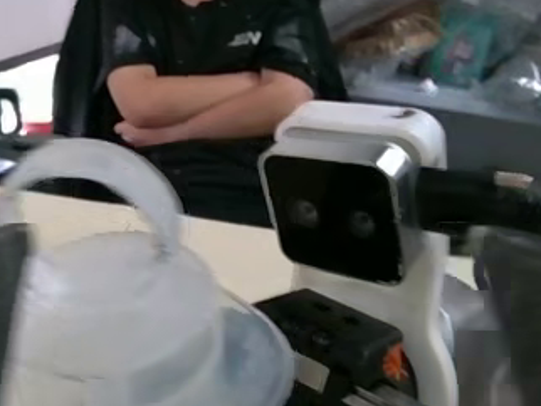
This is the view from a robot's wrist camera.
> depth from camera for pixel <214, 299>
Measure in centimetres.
Looks like 12.0 centimetres.
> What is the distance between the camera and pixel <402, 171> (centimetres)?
Close to 17.6 centimetres.
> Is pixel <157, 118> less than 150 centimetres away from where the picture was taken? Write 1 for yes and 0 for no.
1
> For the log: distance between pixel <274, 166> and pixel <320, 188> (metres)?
Best guess: 0.015 metres.
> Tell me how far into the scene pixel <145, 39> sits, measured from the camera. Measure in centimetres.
Roughly 118.8 centimetres.
